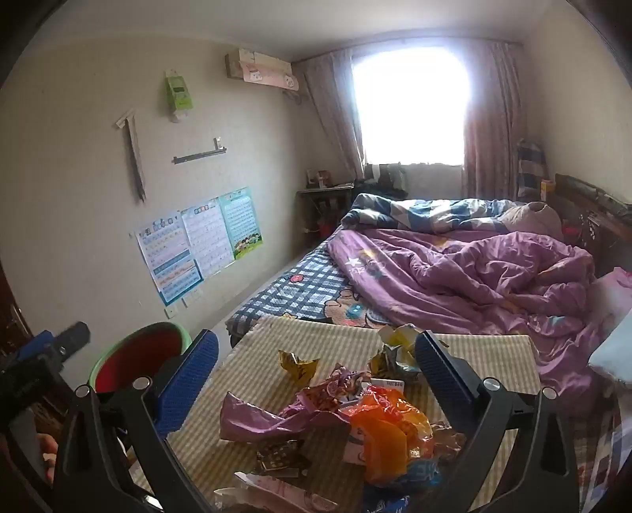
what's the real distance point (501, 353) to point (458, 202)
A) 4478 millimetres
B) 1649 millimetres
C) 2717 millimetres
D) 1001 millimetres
B
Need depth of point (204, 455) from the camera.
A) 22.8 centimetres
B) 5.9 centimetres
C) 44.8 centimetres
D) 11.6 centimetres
A
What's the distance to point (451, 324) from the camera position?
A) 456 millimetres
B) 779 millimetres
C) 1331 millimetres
B
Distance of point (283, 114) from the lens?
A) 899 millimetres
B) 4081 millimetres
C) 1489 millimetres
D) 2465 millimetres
D
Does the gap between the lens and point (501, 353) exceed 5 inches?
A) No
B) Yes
B
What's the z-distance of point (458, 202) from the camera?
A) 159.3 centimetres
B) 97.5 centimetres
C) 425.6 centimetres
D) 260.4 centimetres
A
